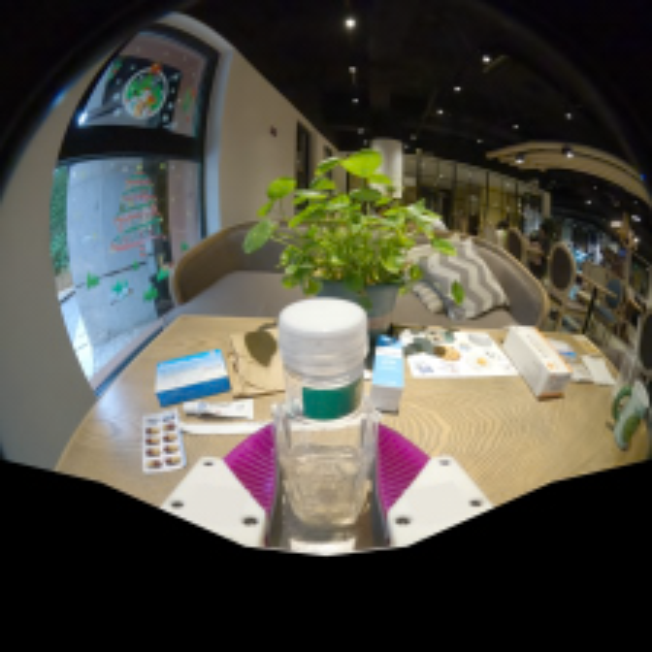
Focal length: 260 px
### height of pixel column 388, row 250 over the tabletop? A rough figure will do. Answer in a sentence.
Its height is 0.17 m.

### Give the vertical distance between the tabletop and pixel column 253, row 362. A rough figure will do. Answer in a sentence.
It's 0.03 m up.

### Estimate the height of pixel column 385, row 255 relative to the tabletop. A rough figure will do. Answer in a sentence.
Its height is 0.16 m.

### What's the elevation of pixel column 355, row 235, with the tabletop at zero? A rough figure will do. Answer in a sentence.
Its height is 0.18 m.

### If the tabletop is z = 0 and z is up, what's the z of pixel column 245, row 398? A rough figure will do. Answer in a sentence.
Its height is 0.00 m.

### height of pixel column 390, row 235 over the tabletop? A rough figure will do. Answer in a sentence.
It's 0.19 m up.

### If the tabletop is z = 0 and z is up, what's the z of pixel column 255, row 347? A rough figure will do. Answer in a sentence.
It's 0.04 m up.

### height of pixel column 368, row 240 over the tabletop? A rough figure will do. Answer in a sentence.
Its height is 0.18 m.

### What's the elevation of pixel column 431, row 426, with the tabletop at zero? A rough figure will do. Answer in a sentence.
Its height is 0.00 m.

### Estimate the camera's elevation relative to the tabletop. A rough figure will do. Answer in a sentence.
It's 0.22 m up.

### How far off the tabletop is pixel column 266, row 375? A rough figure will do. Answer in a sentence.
It's 0.02 m up.

